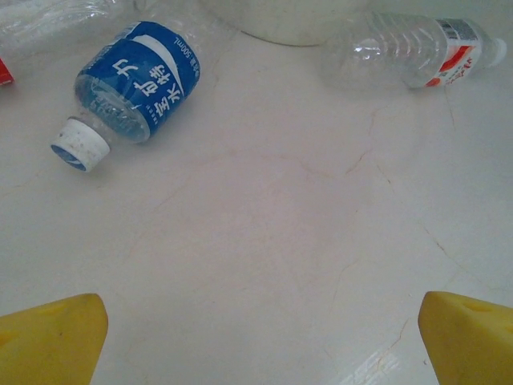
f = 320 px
**Question:** Suppose two grippers wait at opposite side edges of the image. Which one, right or left, has the longer reach to the red-and-white label located at <458, 58>?
**Answer:** left

**Question:** Moving from the red-and-white label located at <458, 58> to the blue-labelled bottle located at <136, 80>, does the horizontal pixel coordinate increase?
**Answer:** no

**Question:** Of the two upright gridlines in a rule-of-thirds overlay, which one, right or left, is more distant from the blue-labelled bottle located at <136, 80>?
**Answer:** right

